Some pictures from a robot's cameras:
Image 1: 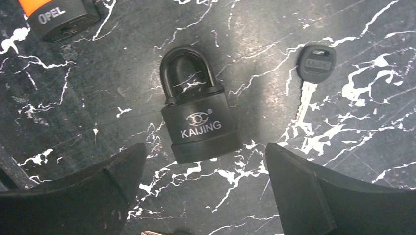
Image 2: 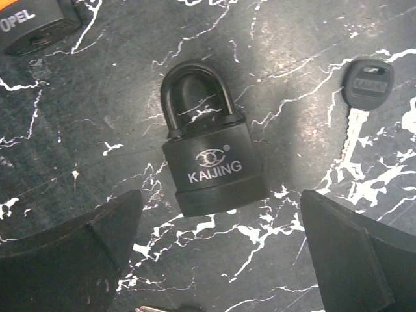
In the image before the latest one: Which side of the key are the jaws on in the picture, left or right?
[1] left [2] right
1

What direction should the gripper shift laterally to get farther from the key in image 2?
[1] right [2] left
2

